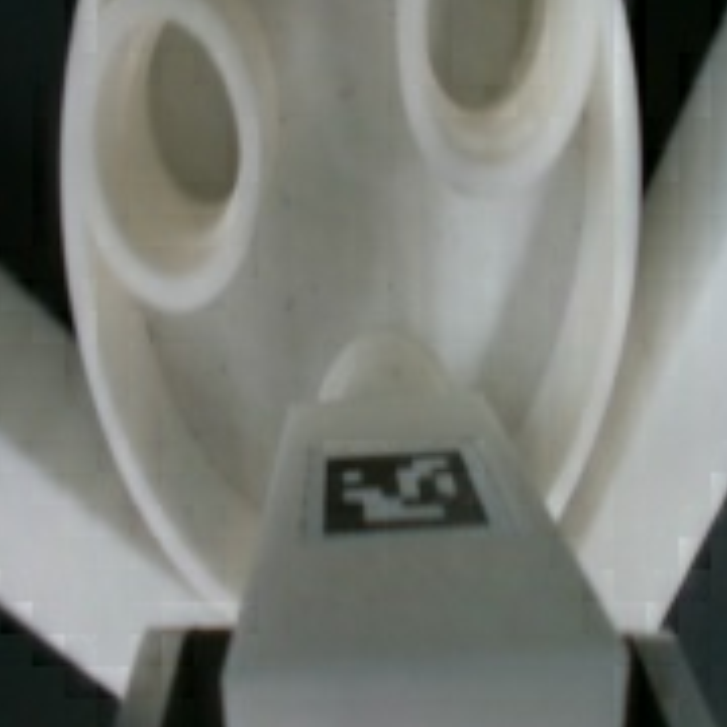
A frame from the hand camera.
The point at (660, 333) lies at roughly 4.7 inches from the camera.
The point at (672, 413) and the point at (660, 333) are 0.4 inches apart.
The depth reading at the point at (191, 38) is 5.1 inches.
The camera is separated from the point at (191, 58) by 5.2 inches.
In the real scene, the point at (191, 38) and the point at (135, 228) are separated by 1.0 inches, point to point.
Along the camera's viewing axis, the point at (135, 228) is 4.9 inches out.
